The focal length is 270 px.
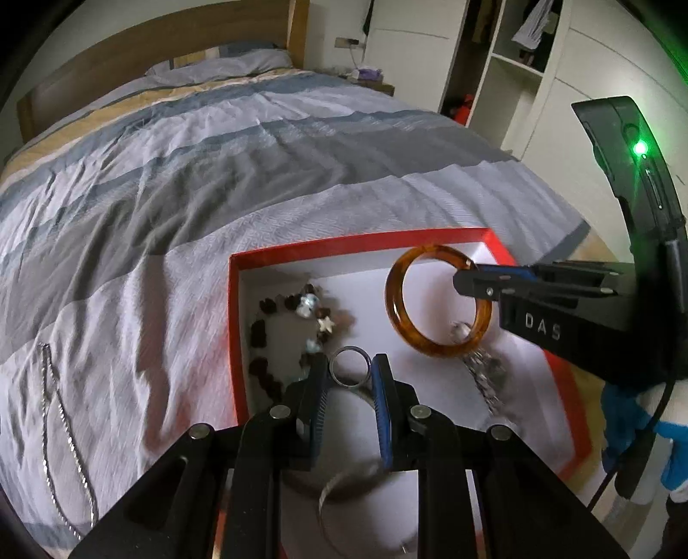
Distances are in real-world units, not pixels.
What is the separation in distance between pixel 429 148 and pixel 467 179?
0.101m

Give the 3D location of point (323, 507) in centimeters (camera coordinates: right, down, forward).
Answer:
(-1.4, 11.7, 11.0)

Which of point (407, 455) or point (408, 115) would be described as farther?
point (408, 115)

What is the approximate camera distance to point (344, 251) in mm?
182

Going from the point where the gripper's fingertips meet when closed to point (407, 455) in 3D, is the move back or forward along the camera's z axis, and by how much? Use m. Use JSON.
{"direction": "back", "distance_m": 0.067}

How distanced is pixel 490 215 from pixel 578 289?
0.220 meters

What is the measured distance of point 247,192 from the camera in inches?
9.68

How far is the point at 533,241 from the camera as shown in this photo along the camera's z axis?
257 mm

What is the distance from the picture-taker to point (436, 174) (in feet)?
1.026

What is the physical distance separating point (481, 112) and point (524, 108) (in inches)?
16.03

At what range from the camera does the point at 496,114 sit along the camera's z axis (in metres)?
1.117

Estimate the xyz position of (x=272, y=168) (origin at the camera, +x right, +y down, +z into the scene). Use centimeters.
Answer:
(-9.1, -14.6, 27.8)

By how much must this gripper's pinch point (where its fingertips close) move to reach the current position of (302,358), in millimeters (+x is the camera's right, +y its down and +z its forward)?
(-28, 5, 25)

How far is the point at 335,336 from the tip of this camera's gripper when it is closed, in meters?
0.043

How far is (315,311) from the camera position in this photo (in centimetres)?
17.4

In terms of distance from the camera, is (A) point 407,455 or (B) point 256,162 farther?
(B) point 256,162

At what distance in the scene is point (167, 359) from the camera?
144 mm

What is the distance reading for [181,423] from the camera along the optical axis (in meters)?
0.121

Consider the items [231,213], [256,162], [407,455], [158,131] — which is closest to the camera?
[407,455]

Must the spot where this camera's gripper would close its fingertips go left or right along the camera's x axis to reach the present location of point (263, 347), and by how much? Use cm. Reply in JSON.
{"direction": "left", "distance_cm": 5.3}

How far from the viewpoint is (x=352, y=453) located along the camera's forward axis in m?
0.131

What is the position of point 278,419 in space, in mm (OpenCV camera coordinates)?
(-21, 38, 71)

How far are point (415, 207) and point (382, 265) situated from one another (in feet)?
0.316

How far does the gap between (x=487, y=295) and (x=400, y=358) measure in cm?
6.9

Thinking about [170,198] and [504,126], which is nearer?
[170,198]

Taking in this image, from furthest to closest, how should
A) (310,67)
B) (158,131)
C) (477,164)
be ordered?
(310,67), (158,131), (477,164)

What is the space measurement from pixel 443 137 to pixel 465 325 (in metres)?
0.406
